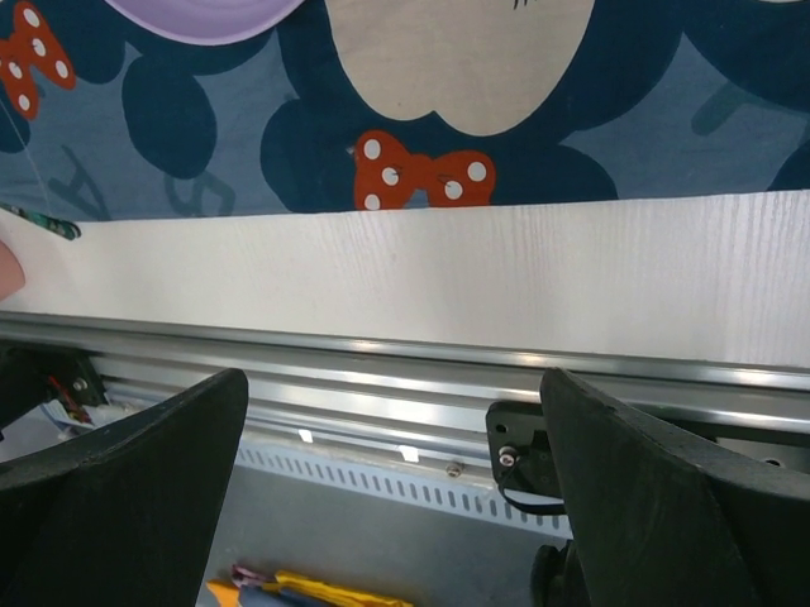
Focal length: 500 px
Is the purple plate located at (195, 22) further left than the gripper is? Answer yes or no. yes
